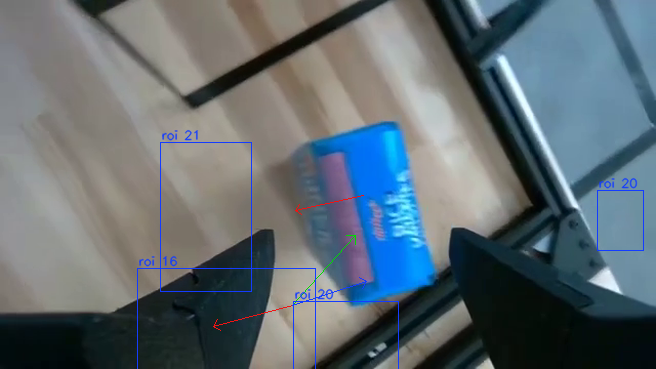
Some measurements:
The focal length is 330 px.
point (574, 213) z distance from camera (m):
0.282
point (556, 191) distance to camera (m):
0.283
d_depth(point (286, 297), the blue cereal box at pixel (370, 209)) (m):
0.122
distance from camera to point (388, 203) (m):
0.135
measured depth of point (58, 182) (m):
0.221
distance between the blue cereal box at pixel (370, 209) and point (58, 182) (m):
0.219
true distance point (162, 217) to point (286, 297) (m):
0.108
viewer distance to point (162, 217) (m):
0.236
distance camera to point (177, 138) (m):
0.237
